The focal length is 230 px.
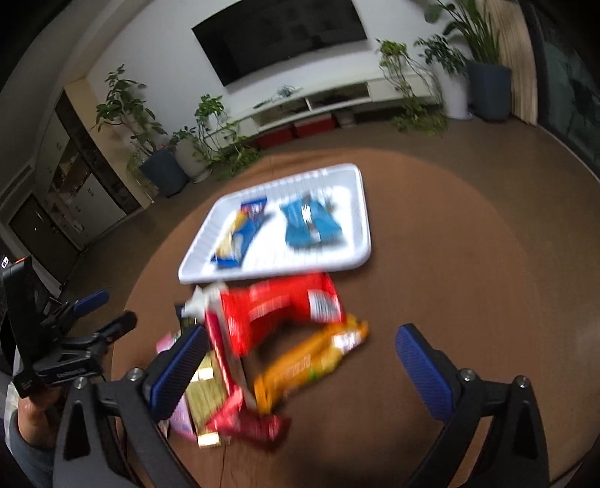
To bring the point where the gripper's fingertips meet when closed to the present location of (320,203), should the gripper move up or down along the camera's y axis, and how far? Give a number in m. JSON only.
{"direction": "up", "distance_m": 0.110}

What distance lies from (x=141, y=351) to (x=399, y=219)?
44.6cm

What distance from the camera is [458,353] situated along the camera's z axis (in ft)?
0.501

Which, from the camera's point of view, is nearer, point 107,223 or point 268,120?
point 268,120

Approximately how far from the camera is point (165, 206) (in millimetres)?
2125

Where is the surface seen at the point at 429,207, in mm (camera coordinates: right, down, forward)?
(175, -71, 269)

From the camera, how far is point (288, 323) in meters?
0.238

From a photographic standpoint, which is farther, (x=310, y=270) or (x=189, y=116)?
(x=189, y=116)

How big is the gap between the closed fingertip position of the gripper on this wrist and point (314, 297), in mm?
74

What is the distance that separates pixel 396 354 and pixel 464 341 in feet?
0.215

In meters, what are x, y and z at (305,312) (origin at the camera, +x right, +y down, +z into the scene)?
(0.004, 0.046, 0.199)

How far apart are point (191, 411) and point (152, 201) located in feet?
9.946

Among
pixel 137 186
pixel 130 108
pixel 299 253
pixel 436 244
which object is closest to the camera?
pixel 436 244

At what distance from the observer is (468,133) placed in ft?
3.968

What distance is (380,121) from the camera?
1654mm

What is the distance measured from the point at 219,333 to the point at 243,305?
3.4 centimetres

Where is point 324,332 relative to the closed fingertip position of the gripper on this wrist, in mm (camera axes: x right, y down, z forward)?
(21, 28, 69)

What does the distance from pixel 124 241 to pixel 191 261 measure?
8.514 feet

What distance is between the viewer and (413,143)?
4.237 ft

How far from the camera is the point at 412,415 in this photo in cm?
13.8

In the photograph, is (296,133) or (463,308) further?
(296,133)

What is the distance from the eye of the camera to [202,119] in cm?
165.2

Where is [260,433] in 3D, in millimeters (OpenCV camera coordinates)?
(-30, 132, 137)

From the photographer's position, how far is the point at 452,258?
21.3cm

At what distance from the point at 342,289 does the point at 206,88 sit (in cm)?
230.6

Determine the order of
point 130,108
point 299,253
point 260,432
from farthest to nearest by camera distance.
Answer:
point 130,108 > point 299,253 > point 260,432

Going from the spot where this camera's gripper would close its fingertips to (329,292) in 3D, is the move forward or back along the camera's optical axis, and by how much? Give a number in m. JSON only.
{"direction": "forward", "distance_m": 0.086}
